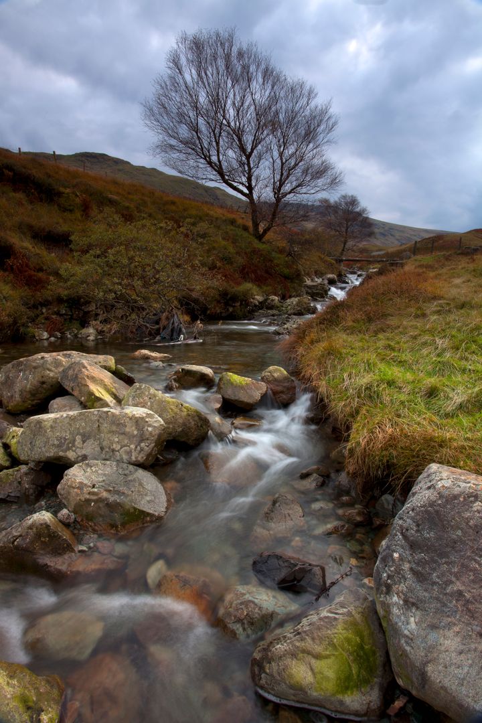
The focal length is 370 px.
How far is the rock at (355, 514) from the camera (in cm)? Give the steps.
Edges: (338, 515), (368, 511)
Physical size ≈ 31.5 cm
Size in pixels = √((368 - 338)² + (515 - 511)²) = 30 px
Distance = focal length × physical size / size in pixels = 370 × 31.5 / 30 = 388.5 cm
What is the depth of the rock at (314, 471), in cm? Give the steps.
Edges: (300, 474), (330, 472)
Physical size ≈ 38.1 cm
Size in pixels = √((330 - 300)² + (474 - 472)²) = 30 px
Distance = focal length × physical size / size in pixels = 370 × 38.1 / 30 = 469.9 cm
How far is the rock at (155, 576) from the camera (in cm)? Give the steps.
Edges: (164, 560), (147, 586)
Physical size ≈ 28.3 cm
Size in pixels = √((164 - 147)² + (586 - 560)²) = 31 px
Distance = focal length × physical size / size in pixels = 370 × 28.3 / 31 = 337.8 cm
